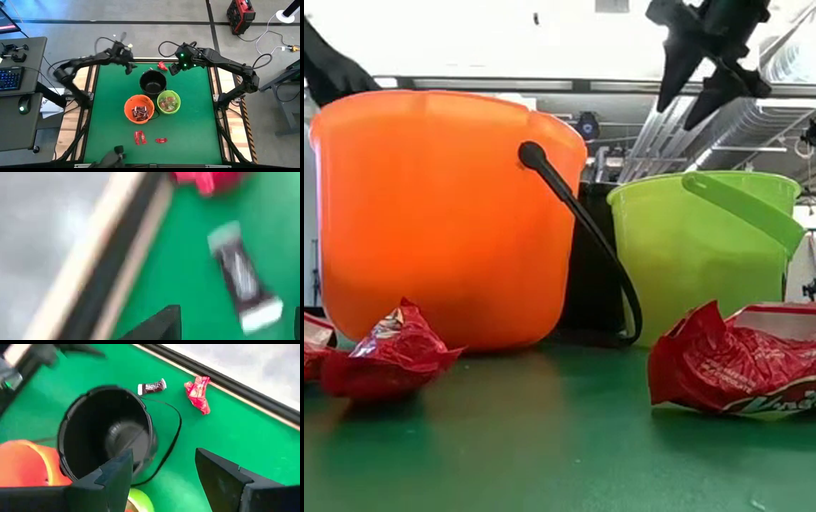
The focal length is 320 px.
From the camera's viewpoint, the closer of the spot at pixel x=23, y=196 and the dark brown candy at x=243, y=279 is the dark brown candy at x=243, y=279.
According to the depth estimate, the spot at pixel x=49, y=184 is 1.60 m from the camera.
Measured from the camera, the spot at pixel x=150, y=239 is 0.28 m away.
